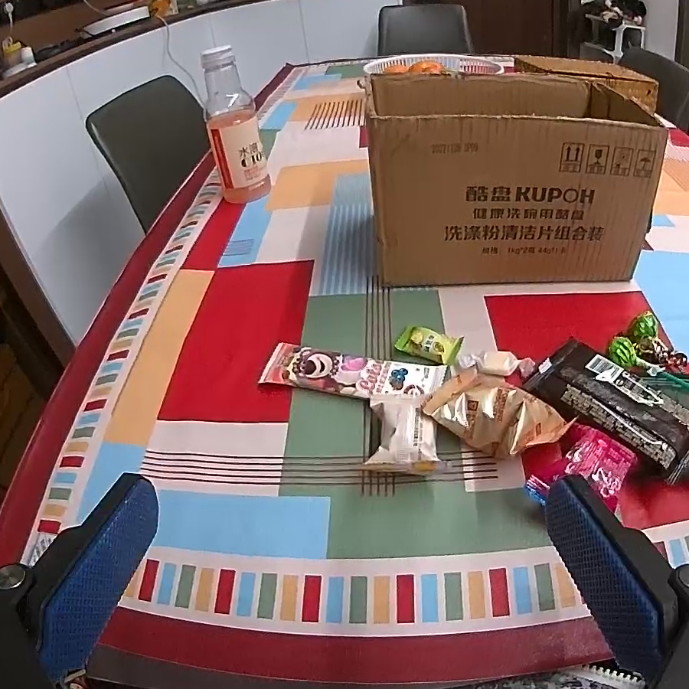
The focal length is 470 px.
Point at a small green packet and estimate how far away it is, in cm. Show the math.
Pixel: (428, 345)
Edges: (397, 336), (458, 354)
Size in pixels = sqrt((458 - 397)**2 + (354 - 336)**2) = 64 px
Actual size ~ 4.5 cm
Distance from the camera = focal length * actual size / size in pixels = 470 * 4.5 / 64 = 33.0 cm
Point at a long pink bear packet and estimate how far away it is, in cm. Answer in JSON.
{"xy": [351, 371], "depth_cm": 31.8}
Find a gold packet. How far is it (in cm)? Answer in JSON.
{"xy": [498, 413], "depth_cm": 25.2}
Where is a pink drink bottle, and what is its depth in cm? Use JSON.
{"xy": [233, 130], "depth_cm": 48.8}
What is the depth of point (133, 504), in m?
0.096
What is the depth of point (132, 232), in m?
1.273
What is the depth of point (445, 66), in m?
0.790
